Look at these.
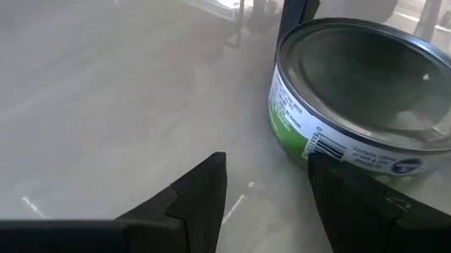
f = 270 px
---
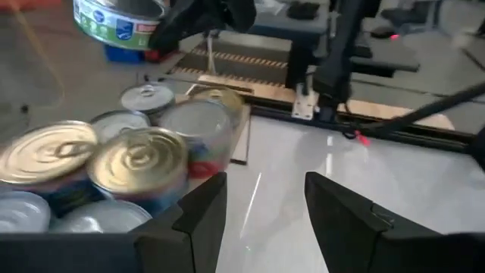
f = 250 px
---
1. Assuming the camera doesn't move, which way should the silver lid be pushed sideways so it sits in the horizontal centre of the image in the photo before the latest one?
left
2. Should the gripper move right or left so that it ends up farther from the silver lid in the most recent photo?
right
